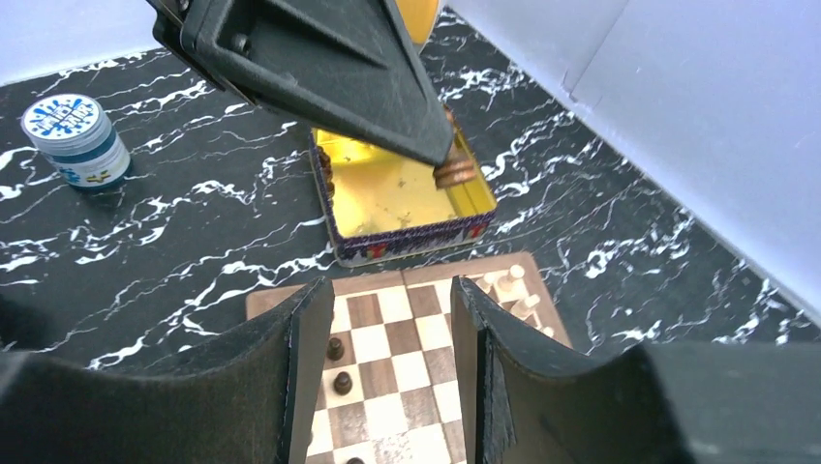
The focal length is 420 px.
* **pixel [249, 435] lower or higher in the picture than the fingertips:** lower
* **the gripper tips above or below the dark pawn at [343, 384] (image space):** above
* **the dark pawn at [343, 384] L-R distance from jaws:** 2 inches to the left
